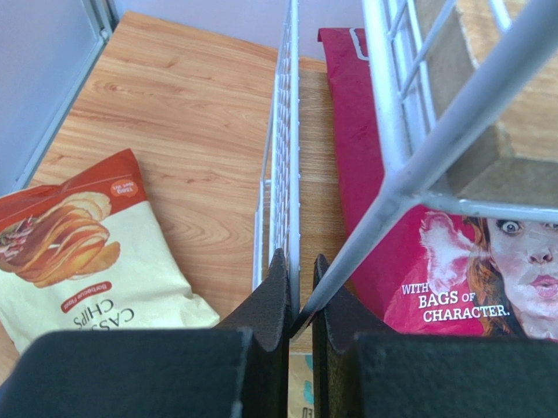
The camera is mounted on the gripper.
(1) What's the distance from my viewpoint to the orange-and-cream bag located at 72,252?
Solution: Roughly 367 mm
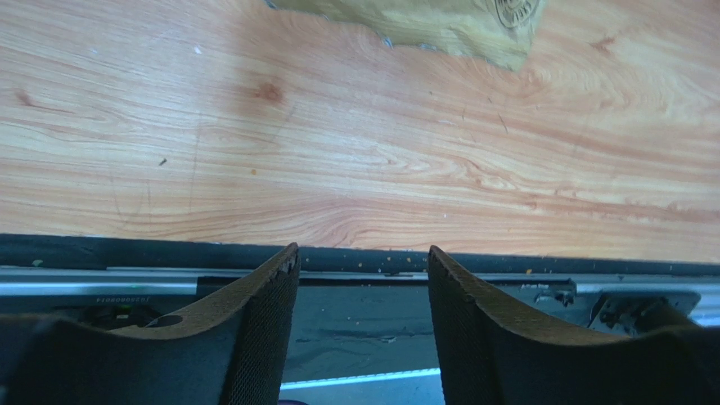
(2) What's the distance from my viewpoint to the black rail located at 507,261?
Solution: Roughly 382 mm
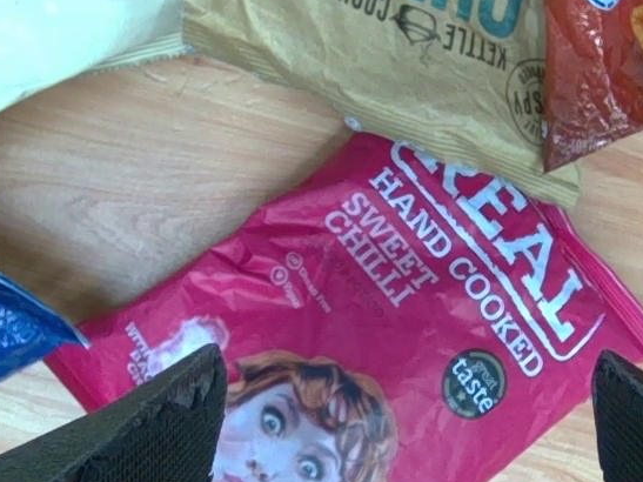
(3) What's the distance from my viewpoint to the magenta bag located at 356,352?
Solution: Roughly 349 mm
